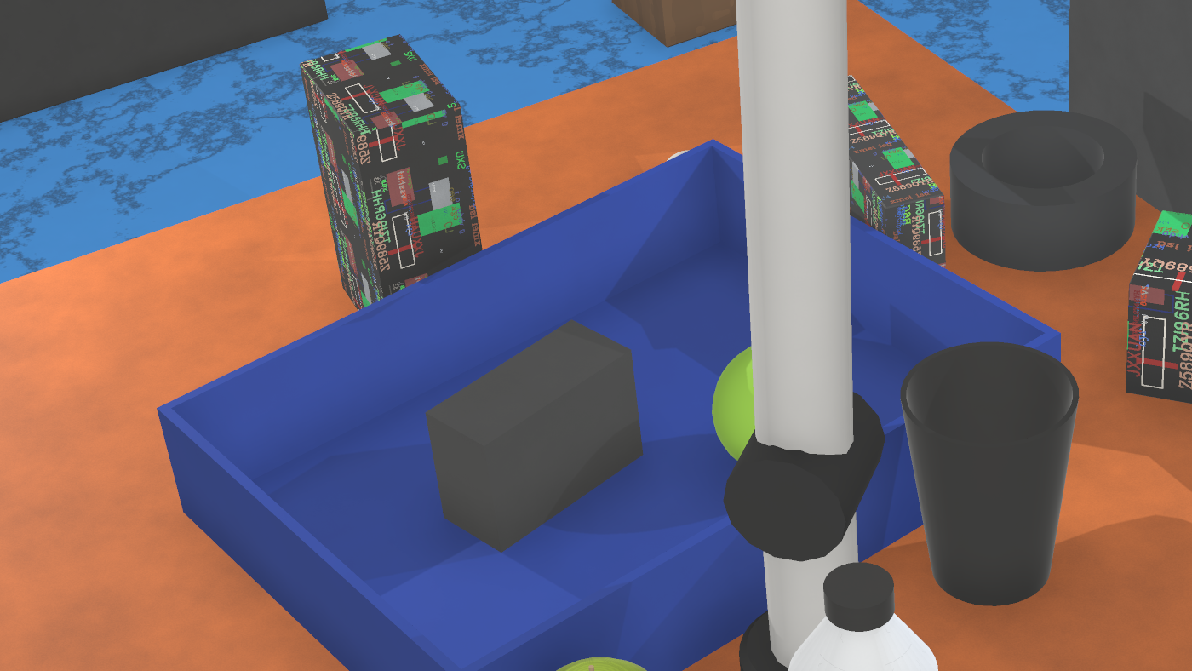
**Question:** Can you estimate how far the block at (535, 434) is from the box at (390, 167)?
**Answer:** 0.7 ft

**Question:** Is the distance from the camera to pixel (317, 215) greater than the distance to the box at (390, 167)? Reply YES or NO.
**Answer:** YES

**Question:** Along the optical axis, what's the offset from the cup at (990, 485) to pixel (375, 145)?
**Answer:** 0.7 ft

